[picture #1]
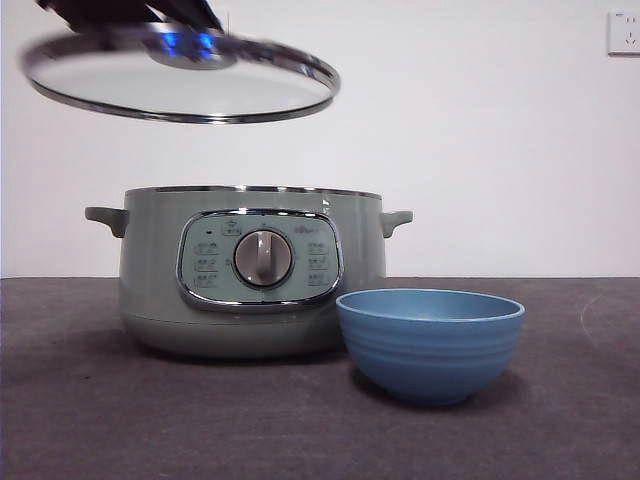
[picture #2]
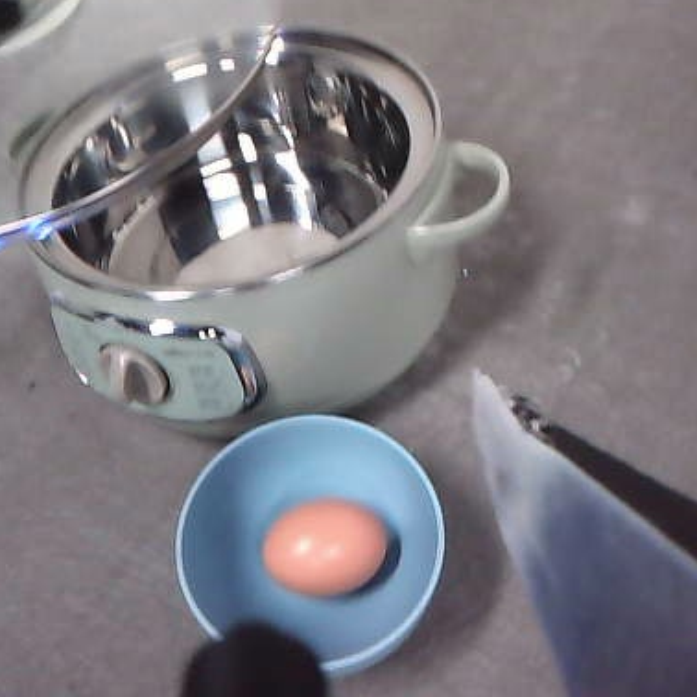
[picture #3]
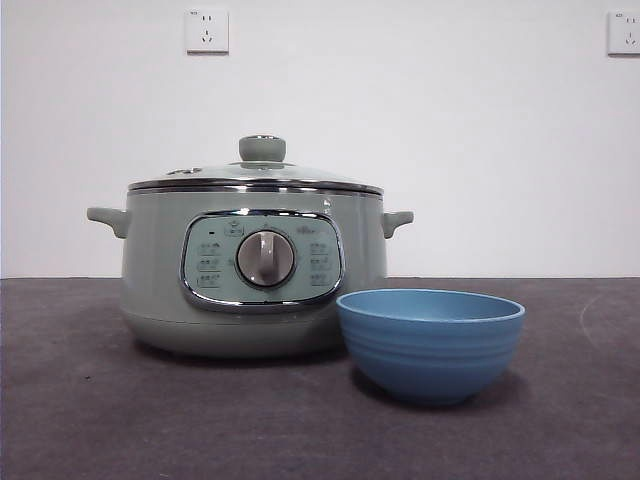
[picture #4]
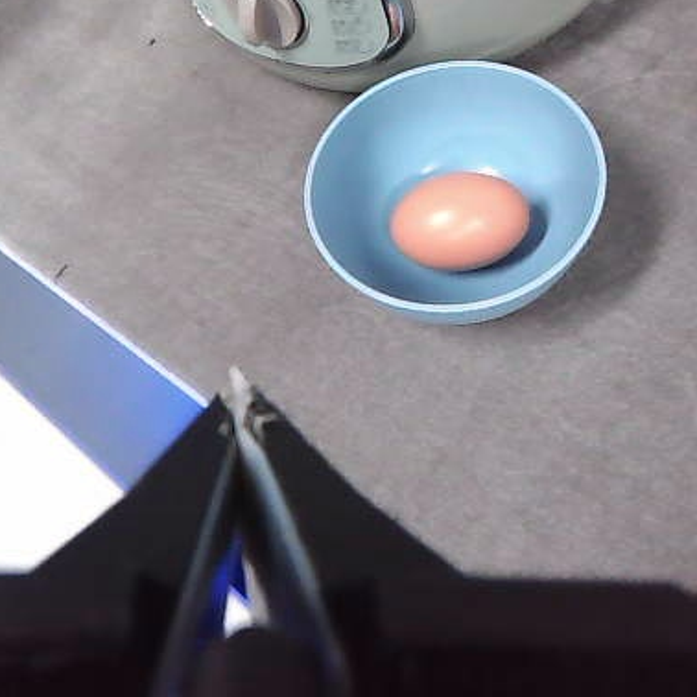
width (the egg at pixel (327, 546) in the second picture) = 0.059 m.
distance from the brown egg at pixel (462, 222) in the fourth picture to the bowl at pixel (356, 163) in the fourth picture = 0.057 m.
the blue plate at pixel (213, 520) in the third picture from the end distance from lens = 0.402 m.
